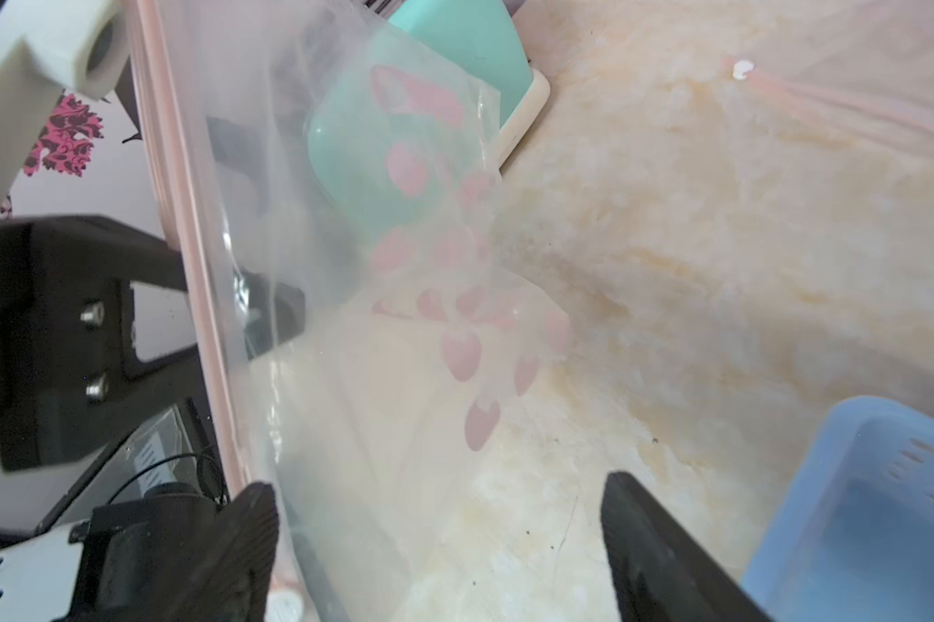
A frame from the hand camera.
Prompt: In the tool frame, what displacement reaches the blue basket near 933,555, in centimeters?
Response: 23.6 centimeters right; 13.5 centimeters down; 7.4 centimeters forward

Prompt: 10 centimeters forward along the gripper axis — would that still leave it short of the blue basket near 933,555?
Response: no

